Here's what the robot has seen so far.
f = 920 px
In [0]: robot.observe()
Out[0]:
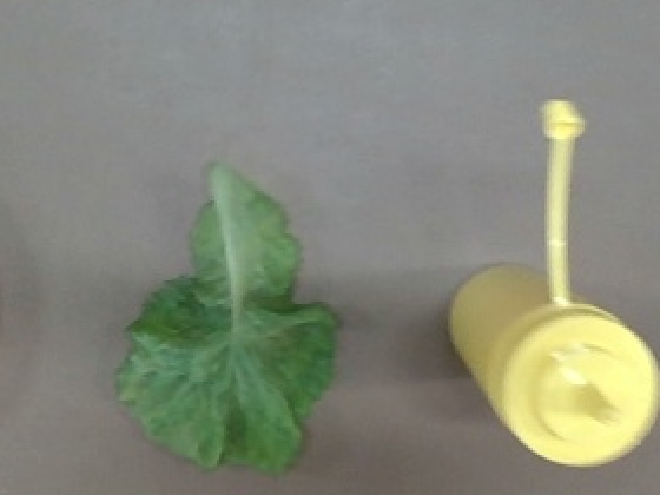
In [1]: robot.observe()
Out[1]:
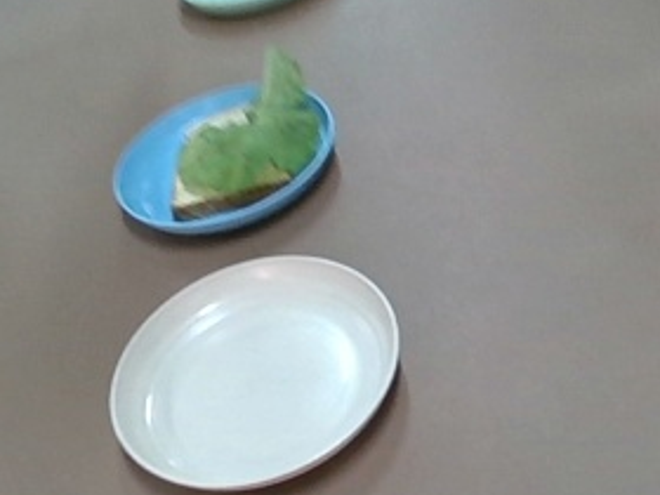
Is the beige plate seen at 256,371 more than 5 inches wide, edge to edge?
yes

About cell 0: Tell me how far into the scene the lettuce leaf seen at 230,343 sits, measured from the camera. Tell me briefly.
Somewhere near 19.8 inches.

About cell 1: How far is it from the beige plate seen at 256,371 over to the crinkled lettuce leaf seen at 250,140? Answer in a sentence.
I get 9.4 inches.

